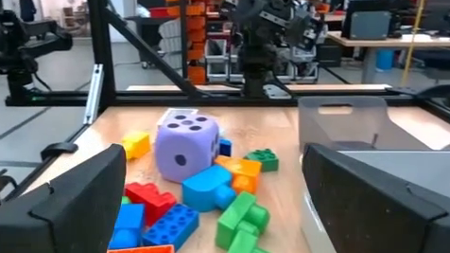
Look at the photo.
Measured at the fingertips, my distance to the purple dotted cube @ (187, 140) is 30 cm.
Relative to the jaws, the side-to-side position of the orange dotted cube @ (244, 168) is 7 cm to the right.
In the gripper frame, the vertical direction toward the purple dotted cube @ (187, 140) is down.
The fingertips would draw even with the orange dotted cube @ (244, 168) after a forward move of 26 cm.
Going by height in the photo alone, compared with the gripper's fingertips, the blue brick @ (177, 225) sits lower.
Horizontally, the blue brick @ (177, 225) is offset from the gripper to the left.
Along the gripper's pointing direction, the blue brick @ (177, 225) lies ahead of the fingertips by 17 cm.
